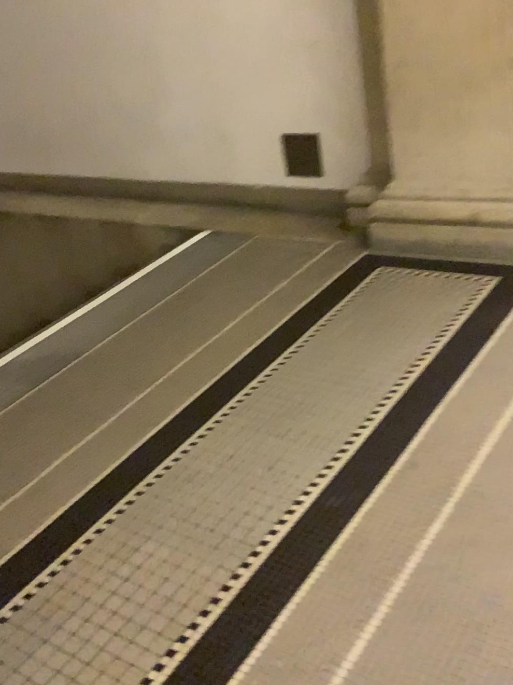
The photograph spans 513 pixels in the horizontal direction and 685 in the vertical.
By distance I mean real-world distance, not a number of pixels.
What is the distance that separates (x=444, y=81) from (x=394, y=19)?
30 cm

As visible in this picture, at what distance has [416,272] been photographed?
320cm

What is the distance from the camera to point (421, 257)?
130 inches

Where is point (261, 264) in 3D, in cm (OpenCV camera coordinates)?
(2, -33, 351)

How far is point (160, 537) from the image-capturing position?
2.07 metres

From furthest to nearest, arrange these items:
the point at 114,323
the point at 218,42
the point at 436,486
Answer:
the point at 218,42
the point at 114,323
the point at 436,486

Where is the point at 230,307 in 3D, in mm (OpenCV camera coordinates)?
(-101, -136, 3180)

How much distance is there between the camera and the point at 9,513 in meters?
2.24

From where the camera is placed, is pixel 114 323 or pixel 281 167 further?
pixel 281 167

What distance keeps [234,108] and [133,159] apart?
809mm

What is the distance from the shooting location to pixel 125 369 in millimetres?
2882

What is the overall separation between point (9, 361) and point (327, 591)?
1.75 metres

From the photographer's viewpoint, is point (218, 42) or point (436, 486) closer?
point (436, 486)

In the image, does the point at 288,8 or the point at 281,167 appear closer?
the point at 288,8

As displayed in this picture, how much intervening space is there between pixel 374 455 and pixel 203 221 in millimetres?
2284

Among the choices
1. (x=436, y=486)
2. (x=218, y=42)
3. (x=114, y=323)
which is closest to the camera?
(x=436, y=486)

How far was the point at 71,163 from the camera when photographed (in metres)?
4.85

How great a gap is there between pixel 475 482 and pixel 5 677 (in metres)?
1.16

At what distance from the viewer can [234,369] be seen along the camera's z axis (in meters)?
2.74

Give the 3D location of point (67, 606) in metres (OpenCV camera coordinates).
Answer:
(-0.43, 0.60, 1.89)

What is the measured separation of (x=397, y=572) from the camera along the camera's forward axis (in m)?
1.83

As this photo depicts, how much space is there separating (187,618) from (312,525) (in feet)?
1.26

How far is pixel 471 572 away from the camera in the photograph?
5.88ft
